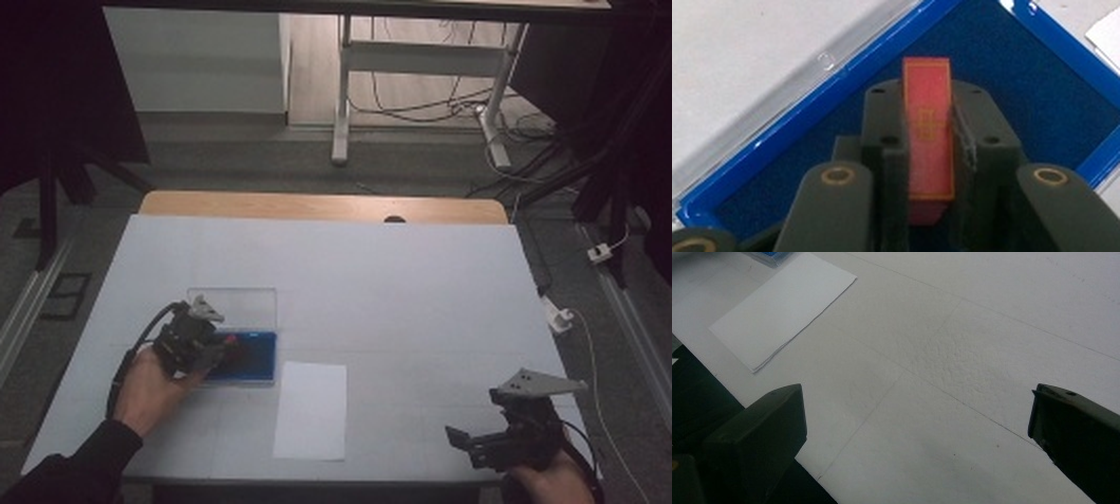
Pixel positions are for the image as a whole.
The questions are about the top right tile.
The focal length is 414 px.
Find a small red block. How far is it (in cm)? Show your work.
Pixel: (929, 141)
Edge pixels: (926, 57), (930, 223)
Size in the image = √((930 - 926)² + (223 - 57)²) = 166 px
Physical size ≈ 4.5 cm
Depth = focal length · physical size / size in the image = 414 · 4.5 / 166 = 11.2 cm
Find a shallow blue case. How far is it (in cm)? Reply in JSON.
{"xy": [1050, 84], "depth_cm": 13.5}
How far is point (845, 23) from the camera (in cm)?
15.5
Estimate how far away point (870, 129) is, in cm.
9.3
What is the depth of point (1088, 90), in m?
0.134
